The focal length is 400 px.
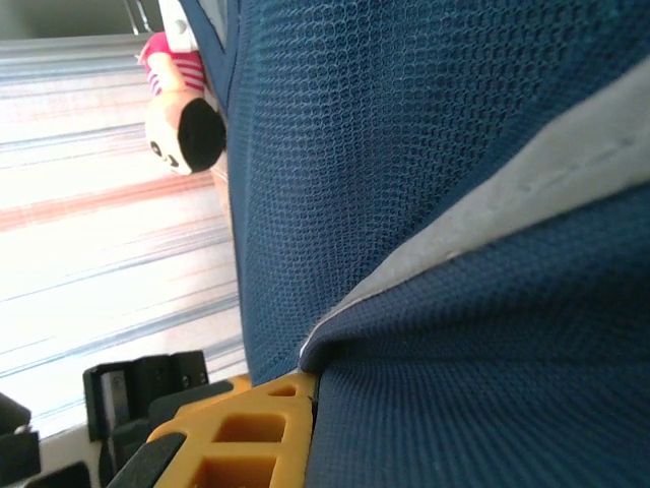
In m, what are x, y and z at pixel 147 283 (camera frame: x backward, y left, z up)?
(-0.640, 0.290, -0.065)

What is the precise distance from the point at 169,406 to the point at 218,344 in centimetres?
48.9

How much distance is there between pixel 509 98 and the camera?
6.1 cm

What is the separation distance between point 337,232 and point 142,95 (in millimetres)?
722

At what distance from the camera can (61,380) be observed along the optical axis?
1.912 feet

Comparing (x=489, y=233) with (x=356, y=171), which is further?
(x=356, y=171)

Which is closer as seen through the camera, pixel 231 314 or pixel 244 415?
pixel 244 415

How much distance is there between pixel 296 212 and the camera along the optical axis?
9.2 centimetres

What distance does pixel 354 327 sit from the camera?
0.068 meters

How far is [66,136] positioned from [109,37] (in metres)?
0.174

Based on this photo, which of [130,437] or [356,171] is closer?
[356,171]

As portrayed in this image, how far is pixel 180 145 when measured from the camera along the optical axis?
1.513ft

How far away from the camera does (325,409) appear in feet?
0.206

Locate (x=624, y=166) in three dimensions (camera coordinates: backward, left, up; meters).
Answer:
(-0.043, -0.033, 0.008)

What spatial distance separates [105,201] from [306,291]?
0.658 metres

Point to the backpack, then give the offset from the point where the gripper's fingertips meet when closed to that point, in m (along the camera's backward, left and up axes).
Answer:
(457, 253), offset (0.037, -0.018, 0.034)

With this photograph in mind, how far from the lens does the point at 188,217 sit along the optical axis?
0.677 m

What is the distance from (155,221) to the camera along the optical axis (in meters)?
0.660
